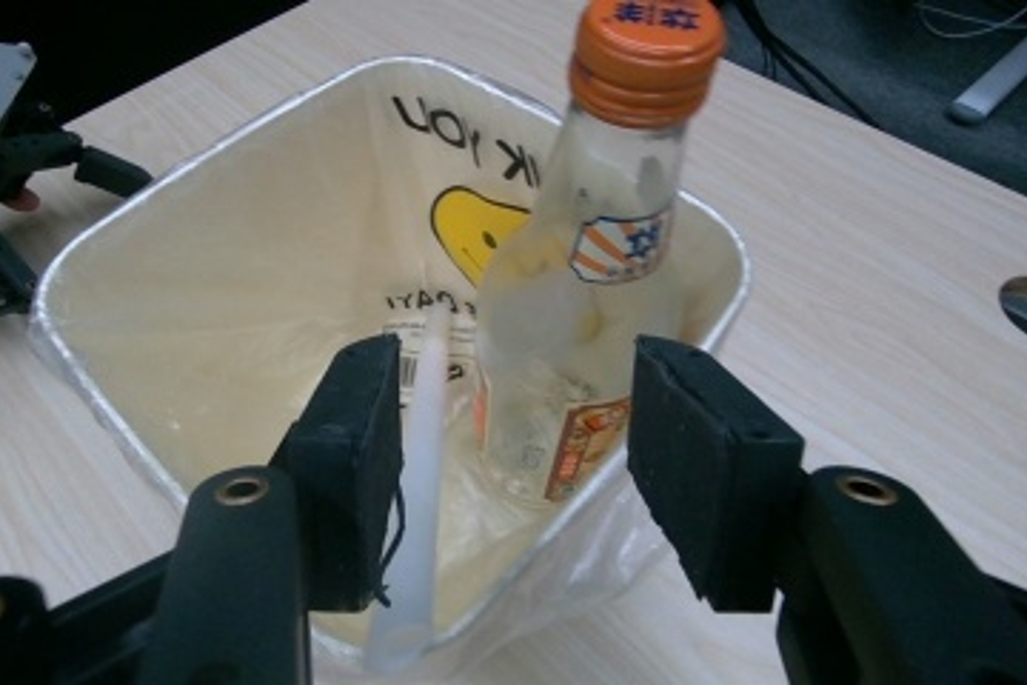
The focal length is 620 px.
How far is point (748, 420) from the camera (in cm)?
7.4
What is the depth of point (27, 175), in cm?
34.2
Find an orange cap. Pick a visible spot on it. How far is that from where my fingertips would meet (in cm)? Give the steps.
Where the fingertips would meet: pixel (512, 378), depth ~ 11.2 cm
Orange cap: pixel (651, 41), depth ~ 11.0 cm
Forward = object depth - fingertip depth = 11.0 - 11.2 = -0.2 cm
Right of the fingertips ~ 2.5 cm
Down from the fingertips ~ -6.0 cm
Total distance = sqrt(forward**2 + right**2 + down**2) = sqrt((-0.2)**2 + 2.5**2 + (-6.0)**2) = 6.5 cm
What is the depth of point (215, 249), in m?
0.218
